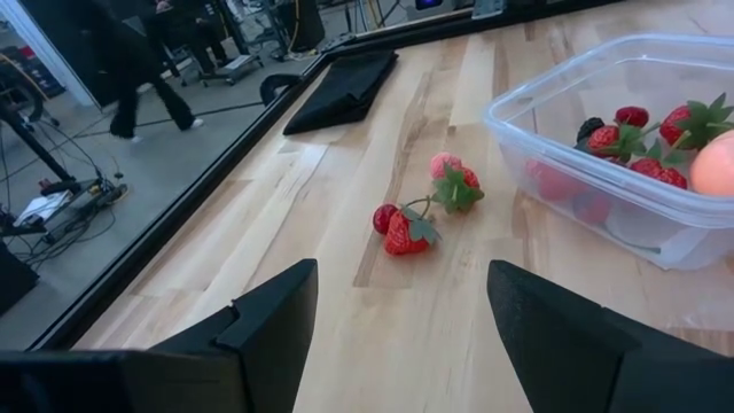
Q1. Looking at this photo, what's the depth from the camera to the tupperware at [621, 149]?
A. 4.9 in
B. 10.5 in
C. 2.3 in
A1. B

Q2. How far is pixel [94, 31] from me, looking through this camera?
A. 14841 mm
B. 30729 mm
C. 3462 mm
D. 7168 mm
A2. C

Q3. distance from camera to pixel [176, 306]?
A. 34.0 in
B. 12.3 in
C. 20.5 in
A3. B

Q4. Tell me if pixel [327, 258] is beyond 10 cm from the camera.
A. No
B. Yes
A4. B

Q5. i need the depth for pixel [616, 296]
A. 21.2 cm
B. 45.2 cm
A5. A

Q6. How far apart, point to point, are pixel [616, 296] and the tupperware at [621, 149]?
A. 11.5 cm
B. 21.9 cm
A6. A

